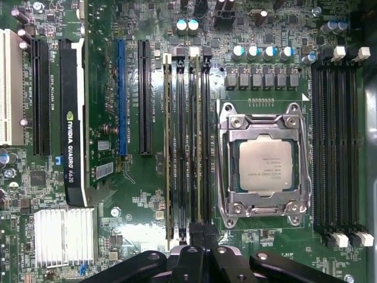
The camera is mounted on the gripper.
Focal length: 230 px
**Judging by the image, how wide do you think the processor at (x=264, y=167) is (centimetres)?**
Around 4.4 cm, I'd say.

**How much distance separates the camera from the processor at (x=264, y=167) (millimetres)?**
187 mm, roughly.

